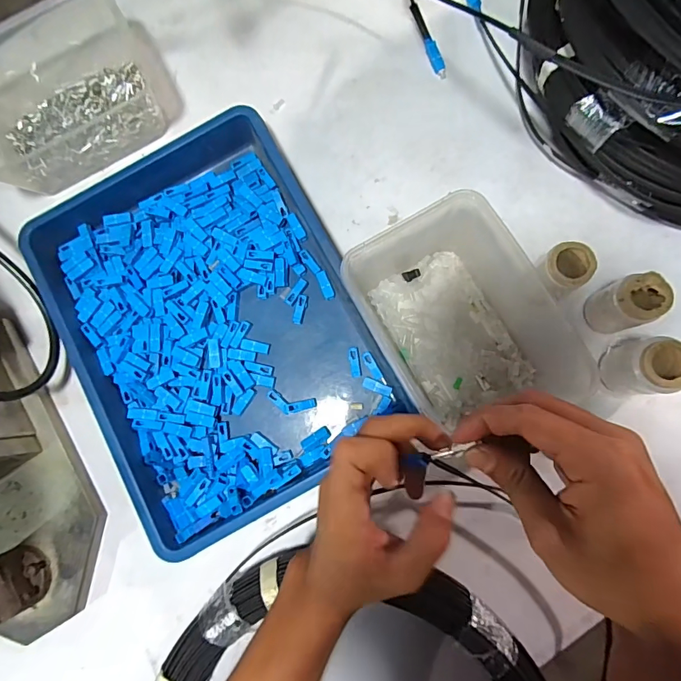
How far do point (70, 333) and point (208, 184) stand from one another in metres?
0.178

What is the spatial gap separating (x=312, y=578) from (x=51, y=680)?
26.9 centimetres

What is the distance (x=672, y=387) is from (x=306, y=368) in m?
0.270

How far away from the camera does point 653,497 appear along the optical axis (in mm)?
196

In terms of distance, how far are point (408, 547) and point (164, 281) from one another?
0.296 m

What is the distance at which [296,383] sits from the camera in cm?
38.6

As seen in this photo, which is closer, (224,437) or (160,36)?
(224,437)

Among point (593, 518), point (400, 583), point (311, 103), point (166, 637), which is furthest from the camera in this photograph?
point (311, 103)

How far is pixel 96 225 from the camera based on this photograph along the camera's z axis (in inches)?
16.22

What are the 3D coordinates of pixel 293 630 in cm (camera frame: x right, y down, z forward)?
(-2.9, 18.2, 27.9)

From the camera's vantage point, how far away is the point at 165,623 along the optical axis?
36.6cm

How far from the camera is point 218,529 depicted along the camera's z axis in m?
0.342

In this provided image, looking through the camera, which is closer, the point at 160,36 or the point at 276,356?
the point at 276,356

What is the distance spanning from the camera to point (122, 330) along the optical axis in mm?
387

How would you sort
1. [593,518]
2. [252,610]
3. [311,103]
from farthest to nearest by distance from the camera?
[311,103]
[252,610]
[593,518]

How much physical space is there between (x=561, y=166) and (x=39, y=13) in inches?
18.75

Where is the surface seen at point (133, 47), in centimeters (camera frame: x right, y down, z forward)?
(-20.5, -28.9, 43.8)

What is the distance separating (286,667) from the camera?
27.3 cm

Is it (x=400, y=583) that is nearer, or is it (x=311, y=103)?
(x=400, y=583)

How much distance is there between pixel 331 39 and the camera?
1.411 ft

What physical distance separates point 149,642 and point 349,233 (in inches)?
15.26

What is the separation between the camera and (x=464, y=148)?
40.4 cm

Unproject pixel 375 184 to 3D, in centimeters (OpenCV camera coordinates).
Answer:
(3.2, -14.4, 40.9)
